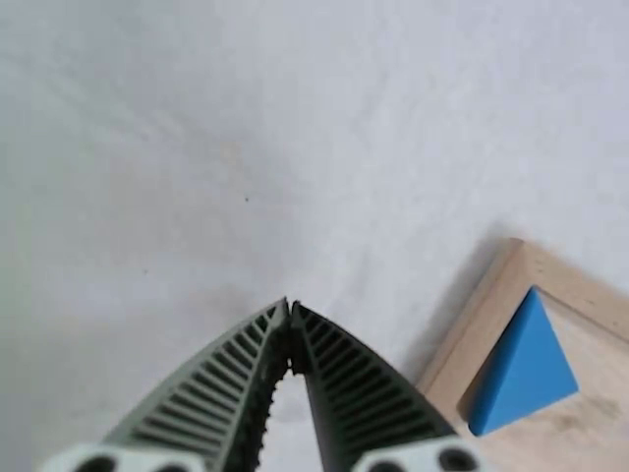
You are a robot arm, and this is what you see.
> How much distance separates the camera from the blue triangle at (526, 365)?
12.7 centimetres
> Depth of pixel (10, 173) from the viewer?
12.9 centimetres
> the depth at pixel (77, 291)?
13.2 centimetres
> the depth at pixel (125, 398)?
13.6 centimetres
